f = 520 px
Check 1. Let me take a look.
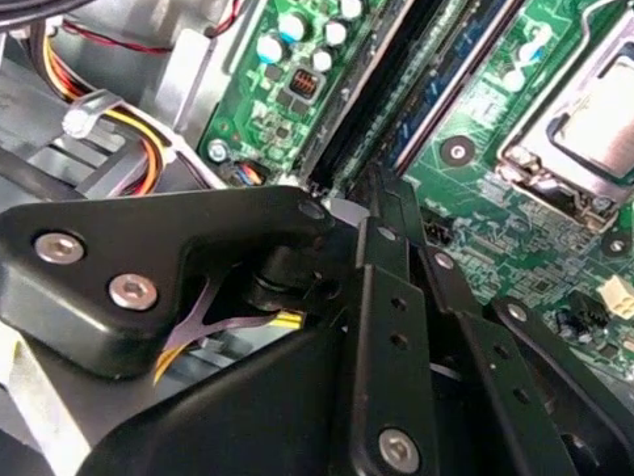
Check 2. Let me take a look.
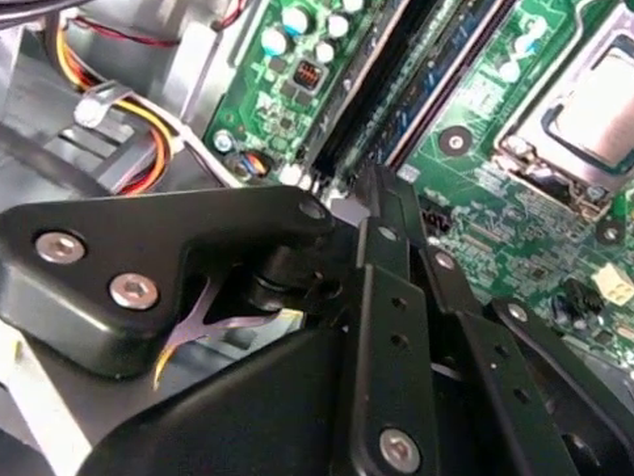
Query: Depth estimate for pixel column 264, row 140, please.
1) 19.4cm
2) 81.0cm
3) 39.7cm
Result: 1
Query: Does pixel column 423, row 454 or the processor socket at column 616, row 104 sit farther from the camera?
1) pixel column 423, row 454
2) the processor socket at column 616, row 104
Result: 2
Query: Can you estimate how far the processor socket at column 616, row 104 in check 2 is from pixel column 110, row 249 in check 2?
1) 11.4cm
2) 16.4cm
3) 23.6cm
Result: 2
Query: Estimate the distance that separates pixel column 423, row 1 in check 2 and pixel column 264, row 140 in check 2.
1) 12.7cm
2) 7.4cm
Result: 2
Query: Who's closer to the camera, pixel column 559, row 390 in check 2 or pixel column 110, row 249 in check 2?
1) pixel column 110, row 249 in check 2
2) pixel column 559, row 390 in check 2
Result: 1
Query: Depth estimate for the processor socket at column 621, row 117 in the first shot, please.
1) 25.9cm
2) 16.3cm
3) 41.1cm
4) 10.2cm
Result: 2
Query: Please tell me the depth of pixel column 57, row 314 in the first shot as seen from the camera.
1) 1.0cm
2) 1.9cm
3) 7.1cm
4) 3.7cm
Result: 3
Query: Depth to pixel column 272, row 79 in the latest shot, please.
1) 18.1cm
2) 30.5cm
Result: 1
